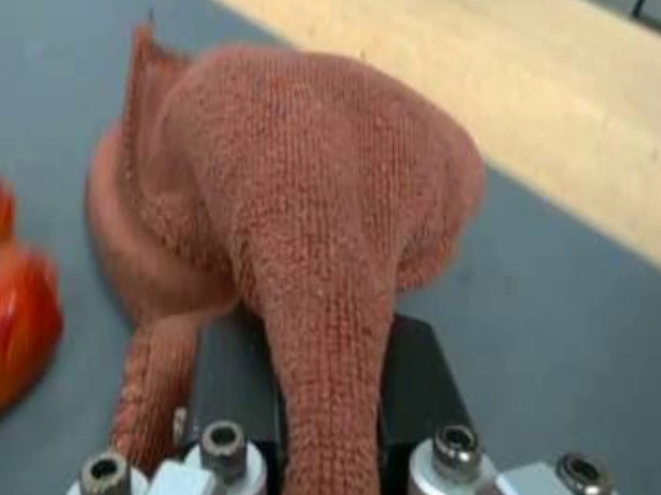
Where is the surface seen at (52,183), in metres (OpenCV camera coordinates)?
(-0.099, -0.017, 0.203)

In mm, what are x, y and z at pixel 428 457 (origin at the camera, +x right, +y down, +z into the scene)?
(15, 24, 94)

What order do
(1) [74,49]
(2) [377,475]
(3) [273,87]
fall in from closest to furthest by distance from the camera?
(2) [377,475] < (3) [273,87] < (1) [74,49]

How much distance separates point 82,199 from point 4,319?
0.07 meters

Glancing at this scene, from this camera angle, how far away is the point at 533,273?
243mm

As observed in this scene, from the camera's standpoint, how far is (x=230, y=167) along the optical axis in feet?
0.40

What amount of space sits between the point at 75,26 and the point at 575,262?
0.23m

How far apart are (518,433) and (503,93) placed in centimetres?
19.4

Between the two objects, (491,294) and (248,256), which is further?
(491,294)

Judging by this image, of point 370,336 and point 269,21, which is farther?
point 269,21

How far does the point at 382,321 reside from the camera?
0.360 ft

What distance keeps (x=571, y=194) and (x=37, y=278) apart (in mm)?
240

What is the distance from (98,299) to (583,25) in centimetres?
39.6

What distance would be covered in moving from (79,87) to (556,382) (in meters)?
0.20

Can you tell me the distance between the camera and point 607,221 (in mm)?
288

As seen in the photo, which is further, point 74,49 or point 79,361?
point 74,49

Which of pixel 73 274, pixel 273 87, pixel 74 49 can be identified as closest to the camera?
pixel 273 87

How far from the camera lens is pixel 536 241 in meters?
0.26

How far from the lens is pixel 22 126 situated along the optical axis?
218mm

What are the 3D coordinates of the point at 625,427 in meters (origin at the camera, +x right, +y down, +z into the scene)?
(0.093, 0.044, 0.202)

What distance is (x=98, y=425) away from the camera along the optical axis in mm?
150

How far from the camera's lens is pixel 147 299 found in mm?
152

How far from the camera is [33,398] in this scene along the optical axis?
0.489 ft
